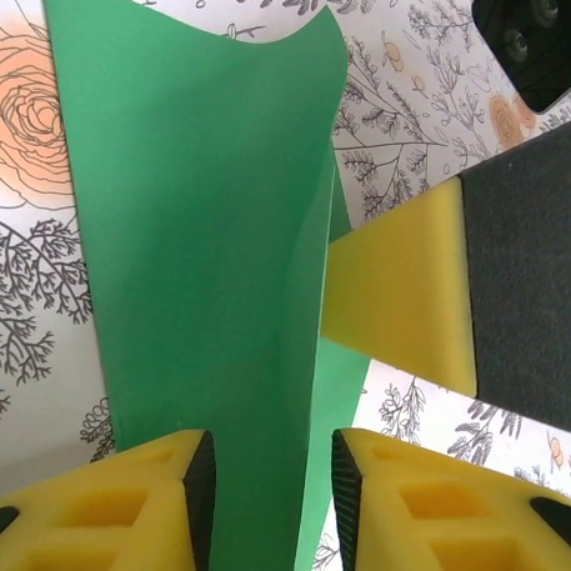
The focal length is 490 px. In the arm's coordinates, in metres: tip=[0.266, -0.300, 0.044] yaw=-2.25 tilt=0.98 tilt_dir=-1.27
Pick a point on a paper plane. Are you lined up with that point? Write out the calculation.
Paper plane: at (198, 221)
Going straight down, the gripper lands at: (195, 447)
Offset right in the picture ≈ -0.003 m
Offset up in the picture ≈ 0.057 m
Picture right, in the arm's axes = (cos(yaw), sin(yaw)) = (cos(-2.25), sin(-2.25)) = (-0.628, -0.778)
Picture up, in the arm's axes = (-sin(yaw), cos(yaw)) = (0.778, -0.628)
Move = offset right × picture right + offset up × picture up = -0.003 × (-0.628, -0.778) + 0.057 × (0.778, -0.628) = (0.046, -0.033) m
Target = tip + move = (0.266, -0.300) + (0.046, -0.033) = (0.312, -0.333) m
Length of the move = √(0.046² + (-0.033)²) = 0.057 m
Lined up (within 0.02 m)? 0.057 ≥ 0.02, so no
